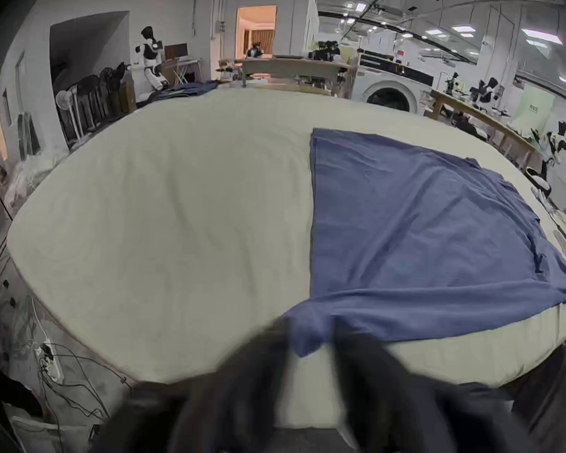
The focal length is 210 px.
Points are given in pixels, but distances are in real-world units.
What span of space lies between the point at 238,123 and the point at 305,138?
0.181m

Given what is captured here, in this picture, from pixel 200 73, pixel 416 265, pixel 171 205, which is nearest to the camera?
pixel 416 265

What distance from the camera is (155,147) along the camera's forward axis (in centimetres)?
37.5

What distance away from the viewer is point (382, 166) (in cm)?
33.2

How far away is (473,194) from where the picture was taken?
0.945 ft

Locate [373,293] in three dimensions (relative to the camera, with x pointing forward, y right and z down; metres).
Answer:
(0.174, 0.084, 0.064)

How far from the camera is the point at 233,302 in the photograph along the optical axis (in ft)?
0.553

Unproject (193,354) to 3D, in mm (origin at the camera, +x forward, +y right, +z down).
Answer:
(137, -75, 101)

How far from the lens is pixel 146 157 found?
347mm

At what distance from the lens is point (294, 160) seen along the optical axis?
337mm

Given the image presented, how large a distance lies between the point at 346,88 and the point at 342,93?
0.320 feet

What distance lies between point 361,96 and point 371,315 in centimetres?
151.5

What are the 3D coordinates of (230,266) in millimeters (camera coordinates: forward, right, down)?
(192, -51, 38)

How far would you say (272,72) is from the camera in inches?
49.83

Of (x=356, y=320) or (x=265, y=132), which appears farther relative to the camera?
(x=265, y=132)

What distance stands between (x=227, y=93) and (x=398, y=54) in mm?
1576

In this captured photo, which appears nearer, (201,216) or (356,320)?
(356,320)

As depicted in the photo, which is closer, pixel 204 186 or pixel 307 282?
pixel 307 282

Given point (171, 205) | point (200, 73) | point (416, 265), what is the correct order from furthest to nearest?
point (200, 73) > point (171, 205) > point (416, 265)

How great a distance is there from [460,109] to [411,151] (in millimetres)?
1452

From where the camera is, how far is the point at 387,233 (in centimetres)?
22.6

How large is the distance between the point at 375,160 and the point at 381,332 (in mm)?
302

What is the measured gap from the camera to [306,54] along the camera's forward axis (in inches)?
80.35
